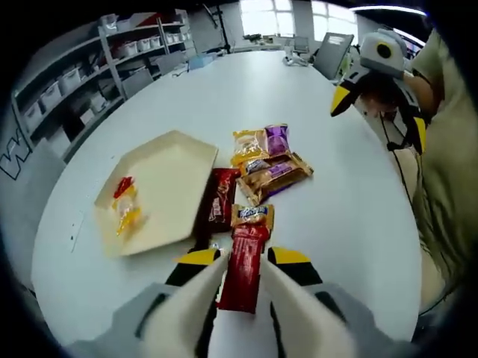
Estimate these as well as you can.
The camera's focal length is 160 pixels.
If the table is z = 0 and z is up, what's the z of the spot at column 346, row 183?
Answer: 0 millimetres
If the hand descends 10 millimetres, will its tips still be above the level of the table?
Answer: yes
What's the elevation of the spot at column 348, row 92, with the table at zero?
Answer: 90 millimetres
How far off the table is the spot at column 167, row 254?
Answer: 0 millimetres
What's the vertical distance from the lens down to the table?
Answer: 151 millimetres
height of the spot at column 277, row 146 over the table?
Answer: 16 millimetres
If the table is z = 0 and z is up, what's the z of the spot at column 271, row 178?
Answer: 16 millimetres
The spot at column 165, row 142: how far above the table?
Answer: 21 millimetres
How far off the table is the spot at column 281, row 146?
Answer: 16 millimetres
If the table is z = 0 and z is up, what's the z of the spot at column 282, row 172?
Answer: 16 millimetres
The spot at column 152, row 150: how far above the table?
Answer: 18 millimetres
